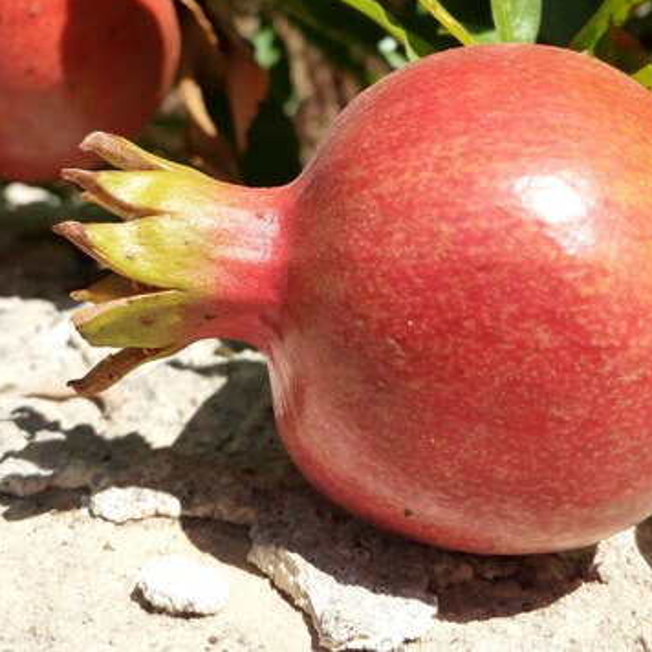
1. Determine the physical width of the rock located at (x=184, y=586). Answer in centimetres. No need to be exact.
1 cm
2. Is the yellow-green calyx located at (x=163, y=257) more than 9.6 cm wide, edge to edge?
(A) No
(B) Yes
(A) No
